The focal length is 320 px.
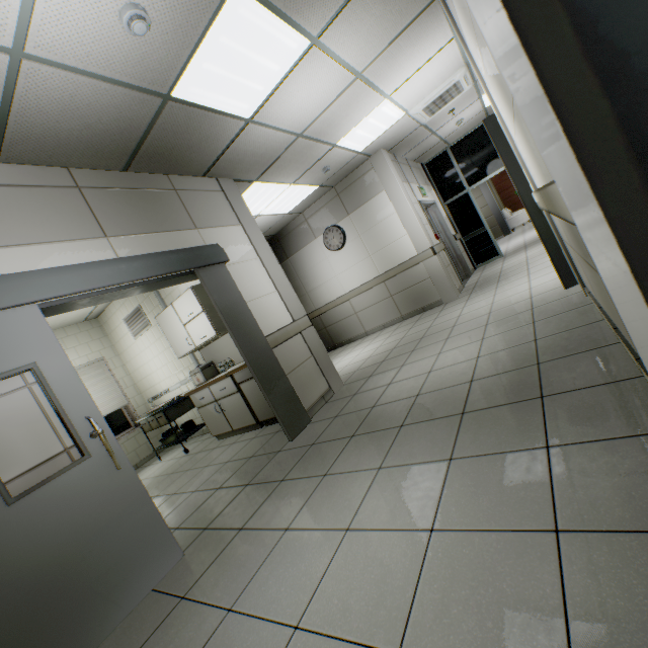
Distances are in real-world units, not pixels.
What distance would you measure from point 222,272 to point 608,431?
3.46 m

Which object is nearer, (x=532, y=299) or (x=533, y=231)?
(x=532, y=299)

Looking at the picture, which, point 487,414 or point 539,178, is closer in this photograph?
point 487,414

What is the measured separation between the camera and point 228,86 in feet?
9.61

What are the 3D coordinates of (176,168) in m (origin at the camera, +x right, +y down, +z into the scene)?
(-1.67, -1.76, 3.66)

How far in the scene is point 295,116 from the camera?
3.89 m

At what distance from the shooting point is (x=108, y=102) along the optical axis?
2.48 metres

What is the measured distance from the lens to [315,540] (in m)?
1.83

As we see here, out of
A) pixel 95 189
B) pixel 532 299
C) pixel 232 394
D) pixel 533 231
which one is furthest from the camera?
pixel 533 231

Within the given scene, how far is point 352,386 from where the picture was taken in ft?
14.3

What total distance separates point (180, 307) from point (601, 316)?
5.01 m

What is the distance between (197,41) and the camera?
7.87ft

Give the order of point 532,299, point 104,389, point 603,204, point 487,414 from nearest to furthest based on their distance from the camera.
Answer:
point 603,204 < point 487,414 < point 532,299 < point 104,389

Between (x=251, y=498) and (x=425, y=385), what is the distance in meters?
1.86

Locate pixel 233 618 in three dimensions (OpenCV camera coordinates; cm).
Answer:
(-45, 145, 160)

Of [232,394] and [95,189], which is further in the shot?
[232,394]

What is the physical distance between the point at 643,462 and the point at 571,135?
1493 mm

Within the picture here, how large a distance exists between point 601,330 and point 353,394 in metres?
2.47

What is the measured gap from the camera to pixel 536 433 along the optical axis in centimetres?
173

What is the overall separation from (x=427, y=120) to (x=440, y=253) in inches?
98.5

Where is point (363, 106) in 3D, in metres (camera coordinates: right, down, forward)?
(0.55, -3.00, 4.48)

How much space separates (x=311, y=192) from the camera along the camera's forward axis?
21.8 feet

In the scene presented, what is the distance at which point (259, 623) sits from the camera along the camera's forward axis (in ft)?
4.88
